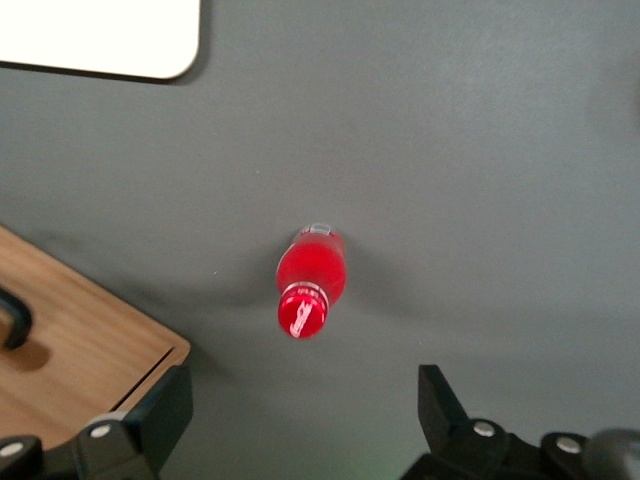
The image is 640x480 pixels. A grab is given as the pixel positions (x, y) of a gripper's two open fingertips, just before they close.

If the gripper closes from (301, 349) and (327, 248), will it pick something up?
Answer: Yes

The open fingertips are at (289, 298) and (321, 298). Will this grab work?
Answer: No

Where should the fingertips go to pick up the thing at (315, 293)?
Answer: [[265, 292], [344, 304]]

